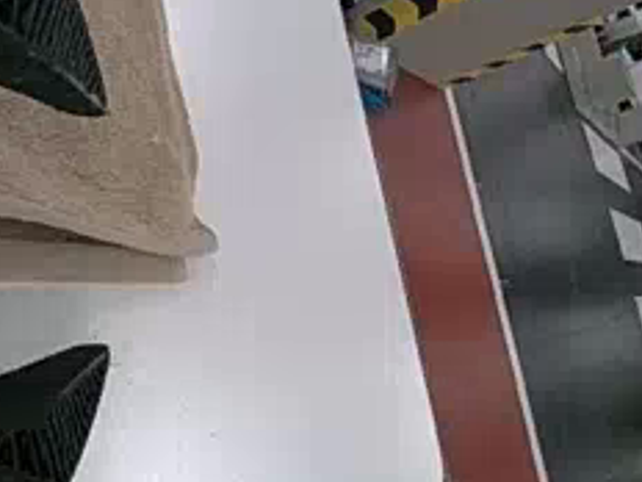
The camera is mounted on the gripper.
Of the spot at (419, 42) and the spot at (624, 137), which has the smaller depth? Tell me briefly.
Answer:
The spot at (419, 42).
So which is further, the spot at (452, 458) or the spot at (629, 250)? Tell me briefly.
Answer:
The spot at (629, 250), I'd say.
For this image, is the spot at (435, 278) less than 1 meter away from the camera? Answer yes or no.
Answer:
no
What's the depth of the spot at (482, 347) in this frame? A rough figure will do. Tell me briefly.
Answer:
Approximately 2.7 meters.
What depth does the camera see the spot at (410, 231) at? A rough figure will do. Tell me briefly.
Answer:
The spot at (410, 231) sits about 2.4 meters away.
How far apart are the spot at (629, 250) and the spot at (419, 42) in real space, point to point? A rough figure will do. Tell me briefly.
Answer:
About 5.1 meters apart.
